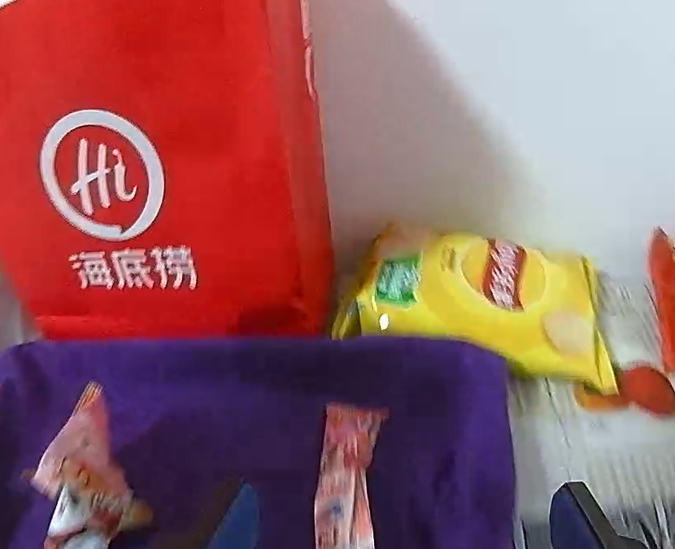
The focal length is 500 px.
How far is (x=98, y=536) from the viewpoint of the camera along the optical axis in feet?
0.705

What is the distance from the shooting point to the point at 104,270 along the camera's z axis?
0.302 m

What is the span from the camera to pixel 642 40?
0.933 ft

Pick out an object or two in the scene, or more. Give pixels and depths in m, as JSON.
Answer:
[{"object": "long pink packet", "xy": [345, 496], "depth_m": 0.219}, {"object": "purple towel", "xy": [249, 391], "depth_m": 0.312}, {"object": "yellow chip bag", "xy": [476, 302], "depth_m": 0.319}, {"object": "crumpled panda-print packet", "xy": [80, 487], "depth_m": 0.217}, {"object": "red paper bag", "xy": [133, 146], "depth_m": 0.246}]

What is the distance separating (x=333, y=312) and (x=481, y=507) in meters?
0.178

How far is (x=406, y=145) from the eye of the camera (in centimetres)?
35.8

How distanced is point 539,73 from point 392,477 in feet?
0.928

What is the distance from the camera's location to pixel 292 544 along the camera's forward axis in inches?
9.18

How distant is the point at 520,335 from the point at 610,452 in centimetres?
9.5

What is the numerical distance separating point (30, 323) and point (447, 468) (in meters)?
0.341

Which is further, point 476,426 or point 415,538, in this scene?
point 476,426

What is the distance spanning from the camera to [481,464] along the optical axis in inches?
9.09

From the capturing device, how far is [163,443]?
29.1 centimetres

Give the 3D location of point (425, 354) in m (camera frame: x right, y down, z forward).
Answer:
(0.052, 0.047, 0.292)

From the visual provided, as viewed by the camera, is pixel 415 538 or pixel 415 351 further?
pixel 415 351

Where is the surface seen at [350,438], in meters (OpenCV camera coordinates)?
(0.006, 0.086, 0.256)

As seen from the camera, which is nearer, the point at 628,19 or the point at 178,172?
the point at 178,172

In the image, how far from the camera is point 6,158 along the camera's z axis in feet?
0.827
